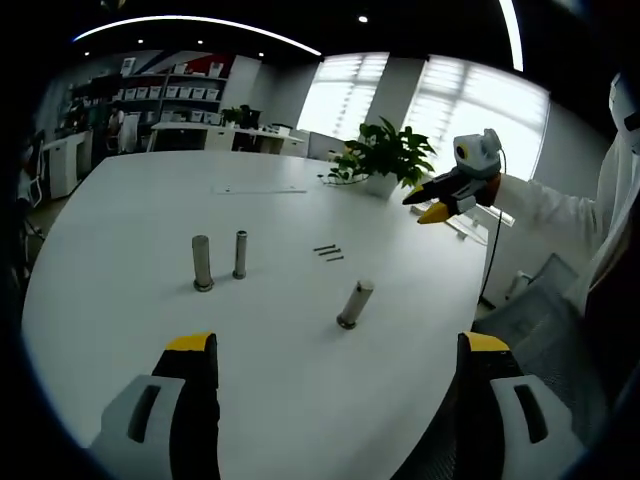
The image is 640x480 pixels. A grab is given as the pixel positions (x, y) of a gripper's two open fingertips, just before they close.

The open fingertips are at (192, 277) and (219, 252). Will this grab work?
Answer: Yes

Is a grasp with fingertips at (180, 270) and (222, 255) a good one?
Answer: Yes

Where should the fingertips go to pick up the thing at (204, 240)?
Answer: [[175, 269], [226, 255]]

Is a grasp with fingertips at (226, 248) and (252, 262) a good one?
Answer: Yes

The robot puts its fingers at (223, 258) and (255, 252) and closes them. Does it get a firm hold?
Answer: Yes

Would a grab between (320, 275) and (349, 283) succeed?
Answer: No

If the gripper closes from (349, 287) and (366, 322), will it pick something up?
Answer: Yes

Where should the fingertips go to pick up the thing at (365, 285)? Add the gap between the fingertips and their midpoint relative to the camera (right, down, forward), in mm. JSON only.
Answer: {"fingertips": [[342, 302], [367, 305]], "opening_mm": 31, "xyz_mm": [24, 67, 231]}

